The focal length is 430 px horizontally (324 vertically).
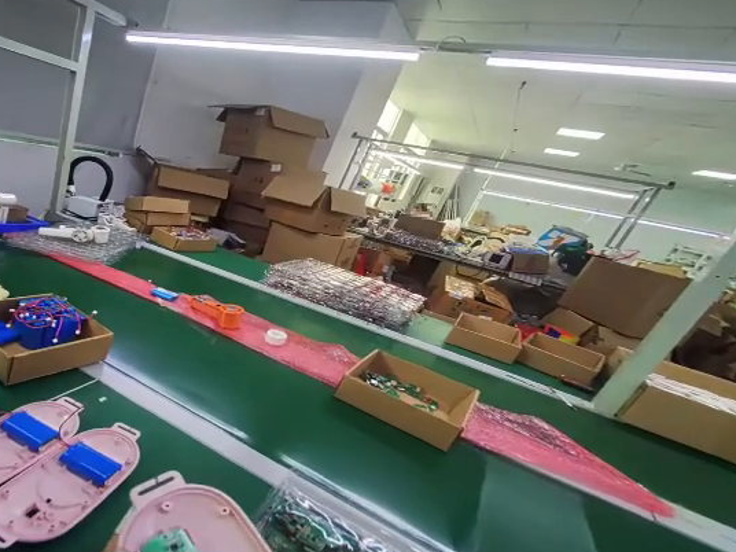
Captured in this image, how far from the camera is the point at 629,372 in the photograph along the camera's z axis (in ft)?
4.18

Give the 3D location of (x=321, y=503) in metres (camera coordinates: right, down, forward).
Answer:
(-0.061, 0.358, 0.543)

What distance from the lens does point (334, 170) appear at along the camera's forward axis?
3851 millimetres

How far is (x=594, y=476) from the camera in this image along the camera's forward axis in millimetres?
917

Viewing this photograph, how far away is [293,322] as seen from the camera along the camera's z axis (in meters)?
1.59

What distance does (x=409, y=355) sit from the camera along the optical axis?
1482 mm

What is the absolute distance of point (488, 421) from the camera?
0.98 metres

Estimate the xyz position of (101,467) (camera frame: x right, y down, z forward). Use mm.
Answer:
(-311, 304, 463)

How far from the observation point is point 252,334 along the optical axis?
97.2cm

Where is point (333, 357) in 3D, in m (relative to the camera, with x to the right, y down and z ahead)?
(-0.085, 0.240, 1.005)

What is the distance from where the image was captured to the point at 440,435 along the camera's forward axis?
0.81 metres

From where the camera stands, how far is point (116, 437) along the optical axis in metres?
0.51
